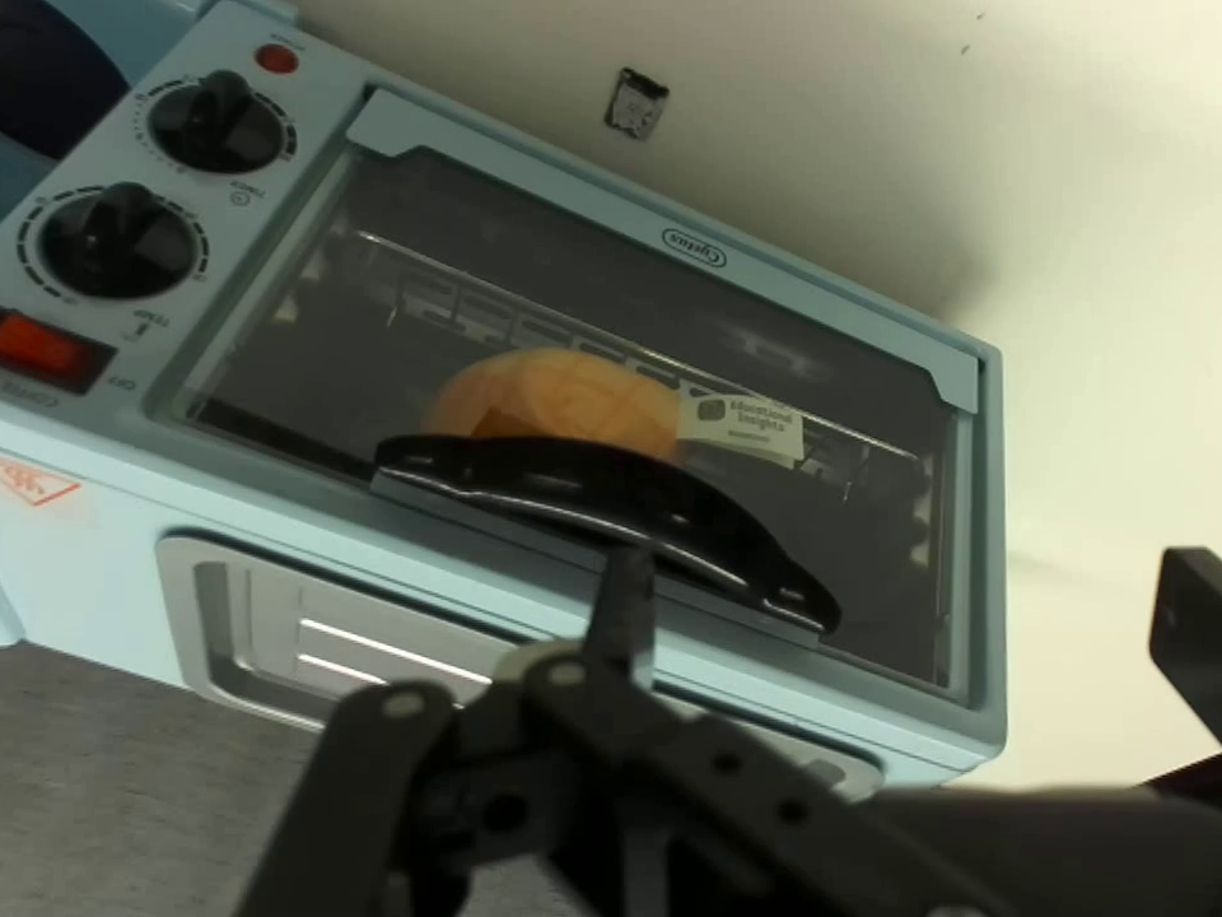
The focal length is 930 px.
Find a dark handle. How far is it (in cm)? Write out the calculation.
Pixel: (582, 485)
Edges: (406, 436), (799, 567)
Size in pixels = sqrt((799 - 406)**2 + (567 - 436)**2) = 414 px
True size ~ 11.6 cm
Depth = focal length * true size / size in pixels = 930 * 11.6 / 414 = 26.1 cm
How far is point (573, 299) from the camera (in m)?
0.33
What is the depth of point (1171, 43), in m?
0.31
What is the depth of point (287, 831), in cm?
8.9
